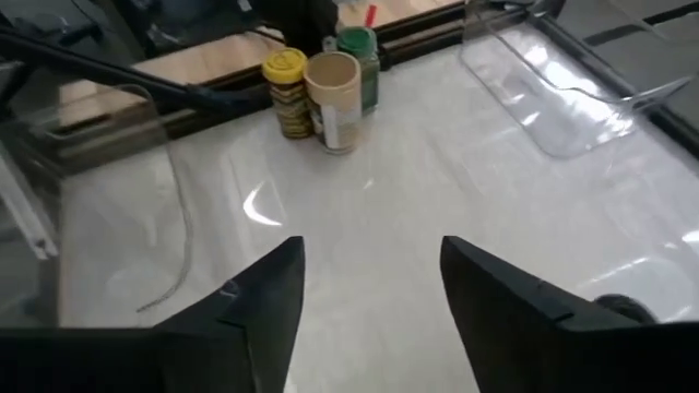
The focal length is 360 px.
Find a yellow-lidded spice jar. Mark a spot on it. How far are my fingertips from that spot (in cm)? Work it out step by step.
Where the fingertips would meet: at (381, 255), depth ≈ 10.9 cm
Yellow-lidded spice jar: at (285, 63), depth ≈ 38.1 cm
Forward = object depth − fingertip depth = 38.1 − 10.9 = 27.2 cm
Right of the fingertips ≈ -7.6 cm
Down from the fingertips ≈ -16.0 cm
Total distance = √(forward² + right² + down²) = √(27.2² + (-7.6)² + (-16.0)²) = 32.5 cm
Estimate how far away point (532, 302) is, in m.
0.066
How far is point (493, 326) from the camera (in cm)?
7.8
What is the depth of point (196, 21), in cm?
161.4
